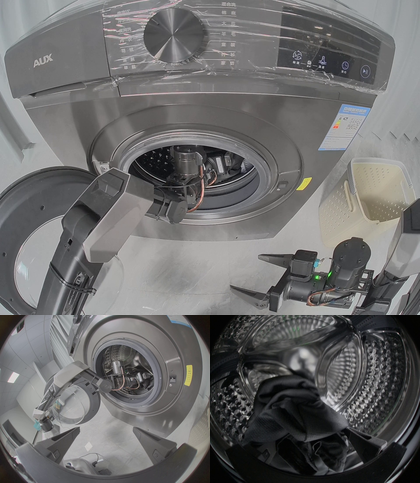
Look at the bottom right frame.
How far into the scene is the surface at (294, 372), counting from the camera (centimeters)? 13.4cm
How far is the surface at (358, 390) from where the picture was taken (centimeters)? 21.1cm
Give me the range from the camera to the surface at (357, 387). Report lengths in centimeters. 21.5cm
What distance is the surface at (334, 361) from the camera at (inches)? 5.9in
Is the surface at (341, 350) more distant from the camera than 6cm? Yes
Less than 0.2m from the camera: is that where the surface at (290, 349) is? Yes
